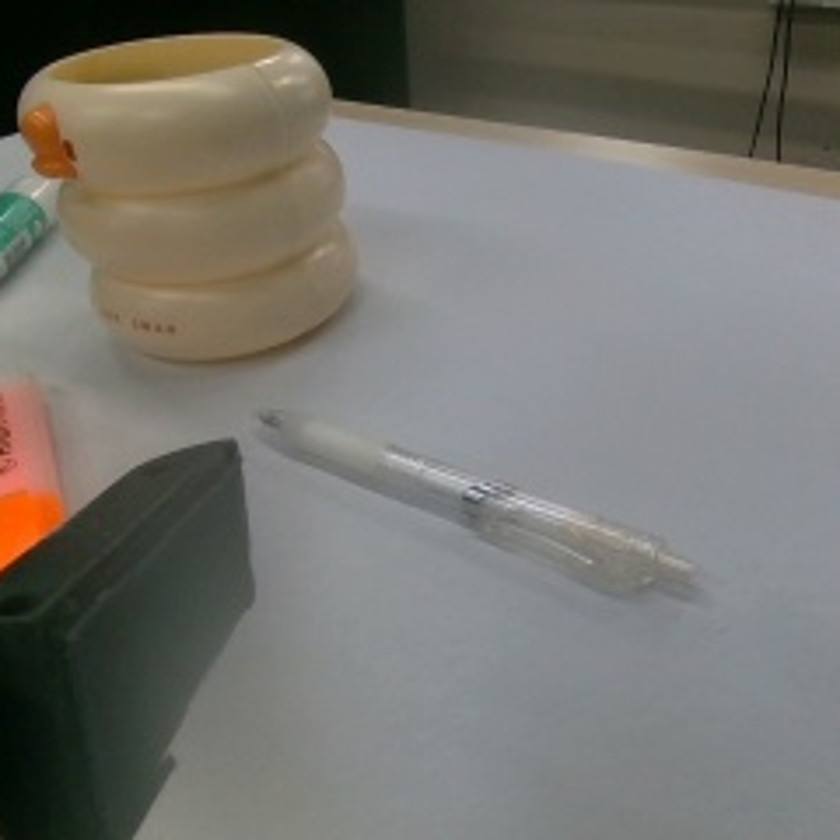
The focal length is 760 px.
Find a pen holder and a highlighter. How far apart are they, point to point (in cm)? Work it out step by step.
Pen holder: pixel (173, 124), depth: about 22.9 cm
Highlighter: pixel (5, 435), depth: about 23.0 cm
Difference across the image: about 10.8 cm
Depth difference = 23.0 - 22.9 = 0.1 cm
Distance = sqrt(difference across the image^2 + depth difference^2) = sqrt(10.8^2 + 0.1^2) = 10.8 cm
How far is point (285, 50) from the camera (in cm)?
27.0
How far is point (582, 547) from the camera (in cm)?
19.6
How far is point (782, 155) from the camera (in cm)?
143.3
